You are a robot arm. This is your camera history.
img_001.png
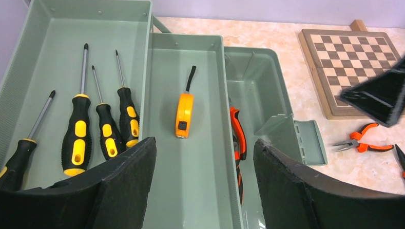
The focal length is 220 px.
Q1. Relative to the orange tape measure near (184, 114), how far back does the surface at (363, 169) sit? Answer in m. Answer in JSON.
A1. {"value_m": 0.188}

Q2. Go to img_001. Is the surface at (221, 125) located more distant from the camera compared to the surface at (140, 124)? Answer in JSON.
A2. {"value": true}

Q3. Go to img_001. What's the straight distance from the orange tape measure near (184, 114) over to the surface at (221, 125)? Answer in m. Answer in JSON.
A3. {"value_m": 0.076}

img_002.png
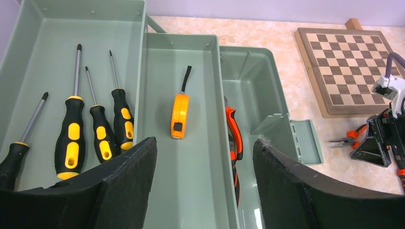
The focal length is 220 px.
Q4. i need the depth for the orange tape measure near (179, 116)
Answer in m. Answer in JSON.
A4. {"value_m": 0.318}

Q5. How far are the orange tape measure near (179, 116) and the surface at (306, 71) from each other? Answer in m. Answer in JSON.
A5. {"value_m": 0.458}

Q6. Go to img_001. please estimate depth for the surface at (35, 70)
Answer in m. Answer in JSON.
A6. {"value_m": 0.308}

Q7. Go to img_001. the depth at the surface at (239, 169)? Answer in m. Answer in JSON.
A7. {"value_m": 0.457}

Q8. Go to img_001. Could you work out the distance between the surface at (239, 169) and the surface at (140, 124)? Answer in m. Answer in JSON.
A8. {"value_m": 0.272}

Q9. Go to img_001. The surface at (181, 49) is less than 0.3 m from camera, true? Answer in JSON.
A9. {"value": false}

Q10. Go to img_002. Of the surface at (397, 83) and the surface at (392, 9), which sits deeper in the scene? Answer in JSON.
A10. {"value": "surface at (392, 9)"}

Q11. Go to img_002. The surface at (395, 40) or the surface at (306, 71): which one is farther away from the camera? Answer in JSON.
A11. {"value": "surface at (395, 40)"}

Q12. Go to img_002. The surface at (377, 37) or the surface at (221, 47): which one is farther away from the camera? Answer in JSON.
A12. {"value": "surface at (377, 37)"}

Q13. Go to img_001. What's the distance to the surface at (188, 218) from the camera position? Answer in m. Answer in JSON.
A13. {"value_m": 0.306}

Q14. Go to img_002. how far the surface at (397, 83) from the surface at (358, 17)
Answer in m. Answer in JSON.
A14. {"value_m": 0.422}

